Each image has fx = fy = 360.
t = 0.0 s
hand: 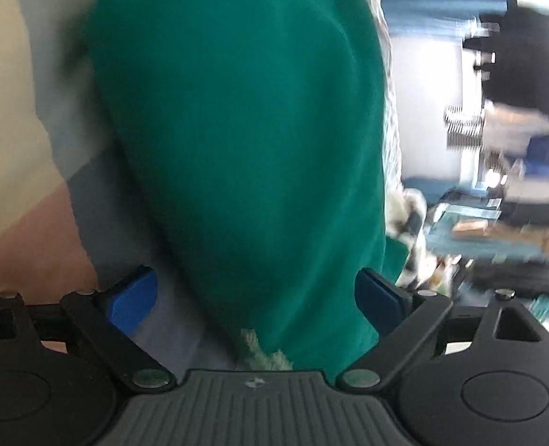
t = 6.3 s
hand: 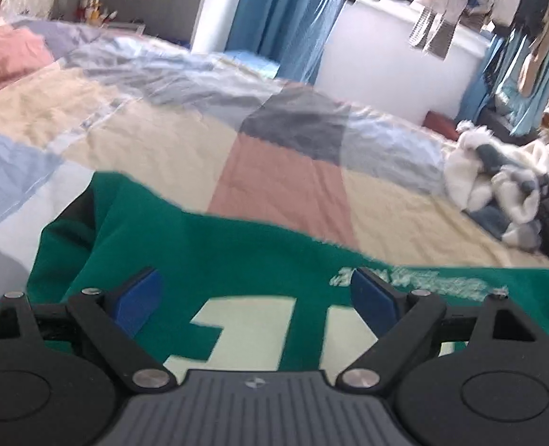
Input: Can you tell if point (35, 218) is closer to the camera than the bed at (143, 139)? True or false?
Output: true
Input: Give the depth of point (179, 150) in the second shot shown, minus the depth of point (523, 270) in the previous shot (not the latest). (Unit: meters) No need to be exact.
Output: -1.21m
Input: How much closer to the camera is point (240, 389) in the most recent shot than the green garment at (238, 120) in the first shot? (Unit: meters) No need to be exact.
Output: 0.06m
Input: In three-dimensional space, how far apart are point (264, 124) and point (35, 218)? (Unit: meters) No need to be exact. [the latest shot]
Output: 0.44m
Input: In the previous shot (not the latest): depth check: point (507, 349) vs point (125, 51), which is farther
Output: point (125, 51)
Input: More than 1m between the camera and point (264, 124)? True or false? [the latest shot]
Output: false
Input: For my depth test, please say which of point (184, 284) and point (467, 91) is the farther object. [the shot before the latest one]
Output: point (467, 91)
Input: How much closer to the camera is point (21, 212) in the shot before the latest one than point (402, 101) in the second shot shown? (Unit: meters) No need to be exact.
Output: 2.10m
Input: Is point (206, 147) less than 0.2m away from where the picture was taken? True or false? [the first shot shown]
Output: true
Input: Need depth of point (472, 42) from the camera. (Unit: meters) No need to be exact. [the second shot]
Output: 1.82m
